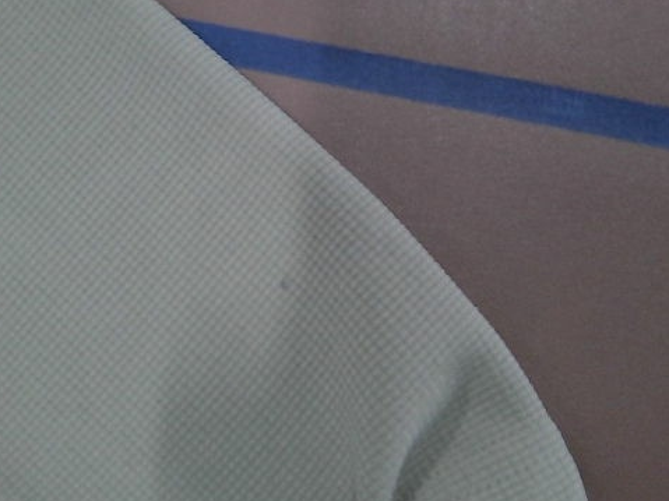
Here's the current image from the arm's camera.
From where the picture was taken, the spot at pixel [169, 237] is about 161 millimeters away.
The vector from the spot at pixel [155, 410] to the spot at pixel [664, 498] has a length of 124 millimeters.
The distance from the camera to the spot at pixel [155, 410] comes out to 158 millimeters.
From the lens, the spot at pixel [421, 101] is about 162 millimeters away.
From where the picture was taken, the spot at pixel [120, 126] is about 165 millimeters away.
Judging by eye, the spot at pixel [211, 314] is 159 millimeters from the camera.
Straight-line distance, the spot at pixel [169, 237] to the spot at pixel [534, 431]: 99 millimeters.
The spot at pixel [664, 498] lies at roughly 152 millimeters from the camera.
